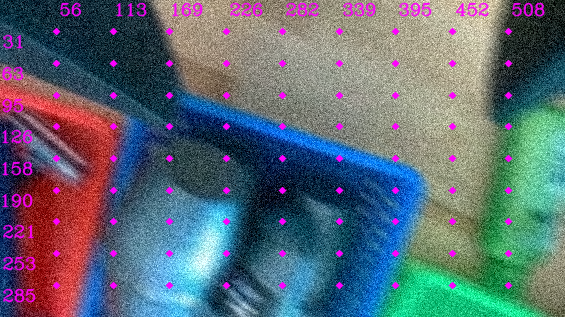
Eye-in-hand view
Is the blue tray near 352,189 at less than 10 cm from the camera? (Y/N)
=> N
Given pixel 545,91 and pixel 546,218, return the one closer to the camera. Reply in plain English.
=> Of pixel 545,91 and pixel 546,218, the one in front from the camera's view is pixel 545,91.
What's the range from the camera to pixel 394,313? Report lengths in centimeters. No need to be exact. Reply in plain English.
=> The distance between the lens and pixel 394,313 is 21 cm.
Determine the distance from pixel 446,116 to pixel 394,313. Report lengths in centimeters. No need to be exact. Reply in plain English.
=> In the real scene, pixel 446,116 and pixel 394,313 are separated by 10 cm, point to point.
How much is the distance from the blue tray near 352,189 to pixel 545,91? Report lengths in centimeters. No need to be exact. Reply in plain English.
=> In the real scene, the blue tray near 352,189 and pixel 545,91 are separated by 15 cm, point to point.
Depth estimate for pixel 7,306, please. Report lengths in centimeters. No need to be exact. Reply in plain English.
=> The distance from the camera to pixel 7,306 is 25 cm.
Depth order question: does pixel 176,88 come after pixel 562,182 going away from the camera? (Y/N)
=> N
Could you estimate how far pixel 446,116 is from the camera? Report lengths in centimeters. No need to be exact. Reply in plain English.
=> From the viewpoint of this photo, pixel 446,116 is 25 cm away.
